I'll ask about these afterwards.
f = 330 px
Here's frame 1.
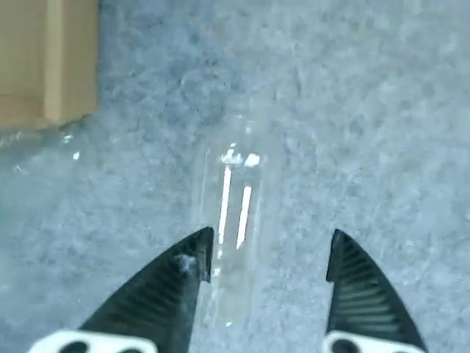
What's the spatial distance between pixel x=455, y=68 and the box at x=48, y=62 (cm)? 18.4
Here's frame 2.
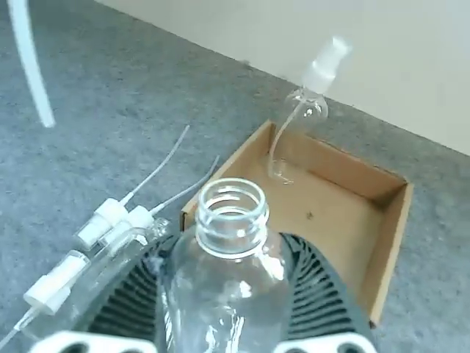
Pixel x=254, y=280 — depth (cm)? 10.5
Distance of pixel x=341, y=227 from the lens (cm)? 30.7
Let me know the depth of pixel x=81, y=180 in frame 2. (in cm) 30.2
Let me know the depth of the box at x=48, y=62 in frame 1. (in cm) 12.2
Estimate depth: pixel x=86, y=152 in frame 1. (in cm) 17.6
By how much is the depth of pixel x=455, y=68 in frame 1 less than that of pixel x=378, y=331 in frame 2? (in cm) 8.1
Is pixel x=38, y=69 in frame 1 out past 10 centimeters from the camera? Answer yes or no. yes
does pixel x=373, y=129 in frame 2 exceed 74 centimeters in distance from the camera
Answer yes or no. no
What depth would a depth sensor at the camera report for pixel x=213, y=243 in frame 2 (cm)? 10.2
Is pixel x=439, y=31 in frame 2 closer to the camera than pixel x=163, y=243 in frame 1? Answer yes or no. no
